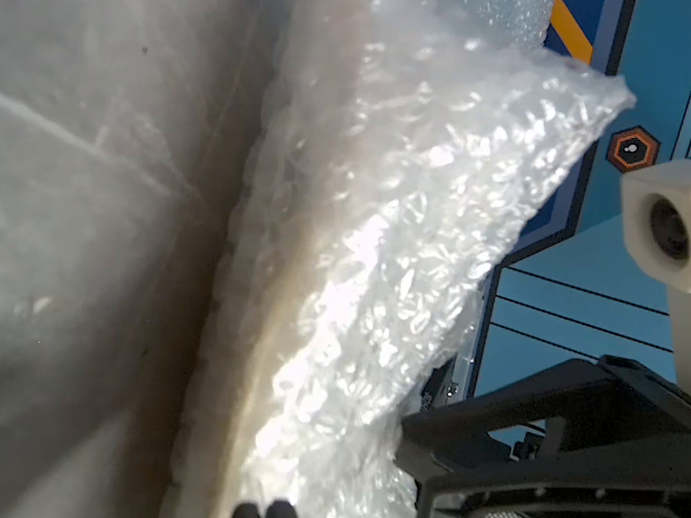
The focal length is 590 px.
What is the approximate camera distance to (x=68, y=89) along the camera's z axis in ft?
0.237

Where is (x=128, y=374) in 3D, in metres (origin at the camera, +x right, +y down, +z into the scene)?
(-0.039, 0.019, 0.104)

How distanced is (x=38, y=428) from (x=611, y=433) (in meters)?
0.200

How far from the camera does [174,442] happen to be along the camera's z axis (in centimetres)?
12.5

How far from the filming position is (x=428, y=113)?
102mm

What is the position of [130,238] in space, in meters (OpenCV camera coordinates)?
(-0.035, -0.003, 0.093)

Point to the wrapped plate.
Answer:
(376, 243)

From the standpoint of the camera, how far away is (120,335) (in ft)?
0.324

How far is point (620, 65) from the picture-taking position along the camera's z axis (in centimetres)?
60.0

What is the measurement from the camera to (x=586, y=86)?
4.87 inches

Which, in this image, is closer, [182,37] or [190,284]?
[182,37]

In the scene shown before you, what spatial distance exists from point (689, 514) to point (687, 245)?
0.069m

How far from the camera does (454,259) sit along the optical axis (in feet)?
0.409

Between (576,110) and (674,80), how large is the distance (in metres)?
0.550

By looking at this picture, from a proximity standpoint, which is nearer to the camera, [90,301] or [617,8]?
[90,301]

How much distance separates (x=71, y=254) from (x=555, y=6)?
0.618m

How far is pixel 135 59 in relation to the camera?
8.2 cm

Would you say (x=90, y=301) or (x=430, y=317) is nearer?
(x=90, y=301)
